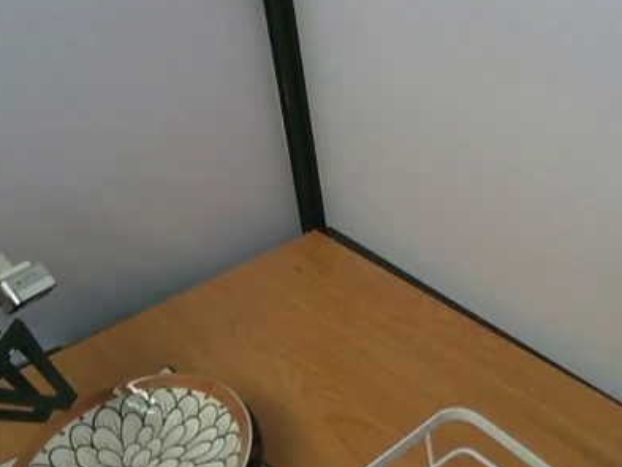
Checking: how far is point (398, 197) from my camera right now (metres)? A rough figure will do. 0.77
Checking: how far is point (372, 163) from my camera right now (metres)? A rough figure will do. 0.79
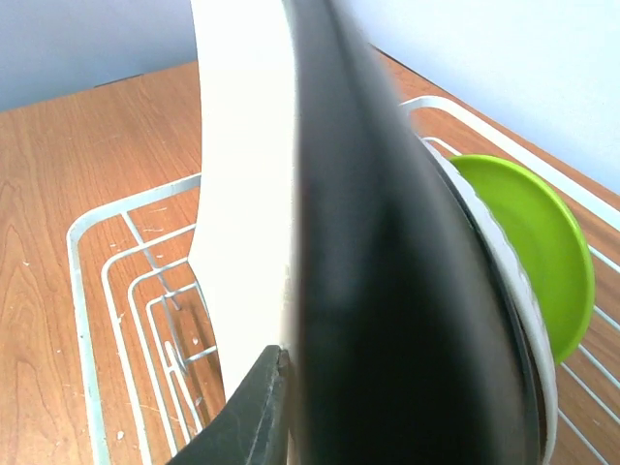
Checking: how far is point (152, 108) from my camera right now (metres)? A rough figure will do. 0.56
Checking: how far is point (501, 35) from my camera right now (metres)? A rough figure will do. 0.47
